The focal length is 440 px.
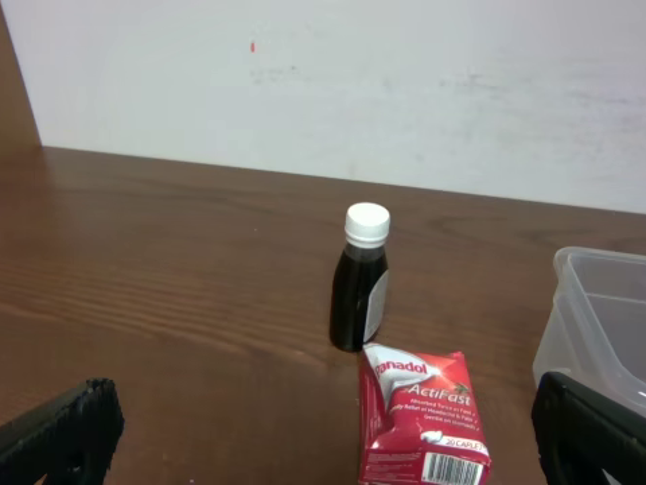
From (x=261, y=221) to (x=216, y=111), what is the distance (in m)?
0.204

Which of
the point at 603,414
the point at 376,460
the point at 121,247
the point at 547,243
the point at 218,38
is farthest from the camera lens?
the point at 218,38

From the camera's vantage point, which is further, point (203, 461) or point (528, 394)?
point (528, 394)

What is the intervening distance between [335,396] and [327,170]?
38.6cm

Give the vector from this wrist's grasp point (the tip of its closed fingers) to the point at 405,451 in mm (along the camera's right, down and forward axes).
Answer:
(48, 81, 144)

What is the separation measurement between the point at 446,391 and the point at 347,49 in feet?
1.412

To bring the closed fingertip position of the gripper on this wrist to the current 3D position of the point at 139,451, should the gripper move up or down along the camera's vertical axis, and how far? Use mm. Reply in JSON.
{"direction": "down", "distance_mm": 93}

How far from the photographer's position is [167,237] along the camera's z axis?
471 millimetres

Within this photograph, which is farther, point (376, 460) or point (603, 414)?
point (376, 460)

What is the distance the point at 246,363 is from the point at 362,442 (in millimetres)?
106

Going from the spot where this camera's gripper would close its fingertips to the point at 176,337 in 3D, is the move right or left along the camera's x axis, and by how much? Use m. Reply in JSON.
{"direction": "left", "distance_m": 0.114}

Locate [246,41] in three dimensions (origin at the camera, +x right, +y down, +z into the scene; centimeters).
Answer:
(-9.8, -25.7, 55.6)

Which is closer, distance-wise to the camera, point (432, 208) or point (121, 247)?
point (121, 247)

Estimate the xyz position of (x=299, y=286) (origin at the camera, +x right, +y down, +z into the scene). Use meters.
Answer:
(-0.022, 0.041, 0.409)

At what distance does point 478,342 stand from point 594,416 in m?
0.297

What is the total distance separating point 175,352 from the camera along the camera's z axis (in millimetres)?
331

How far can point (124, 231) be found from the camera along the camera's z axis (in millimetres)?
481

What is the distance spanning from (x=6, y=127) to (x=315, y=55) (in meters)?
0.468

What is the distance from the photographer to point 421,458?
0.788 feet

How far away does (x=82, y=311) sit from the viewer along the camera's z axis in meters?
0.363

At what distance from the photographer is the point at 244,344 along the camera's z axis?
342 mm

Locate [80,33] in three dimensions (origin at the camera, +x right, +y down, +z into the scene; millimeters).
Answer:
(-335, -288, 591)

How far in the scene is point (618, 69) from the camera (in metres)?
0.500

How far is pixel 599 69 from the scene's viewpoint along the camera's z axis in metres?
0.503

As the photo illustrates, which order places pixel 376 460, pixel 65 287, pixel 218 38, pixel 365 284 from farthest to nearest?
pixel 218 38, pixel 65 287, pixel 365 284, pixel 376 460

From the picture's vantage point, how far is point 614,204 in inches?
22.76

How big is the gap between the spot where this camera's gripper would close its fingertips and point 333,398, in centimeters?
22.0
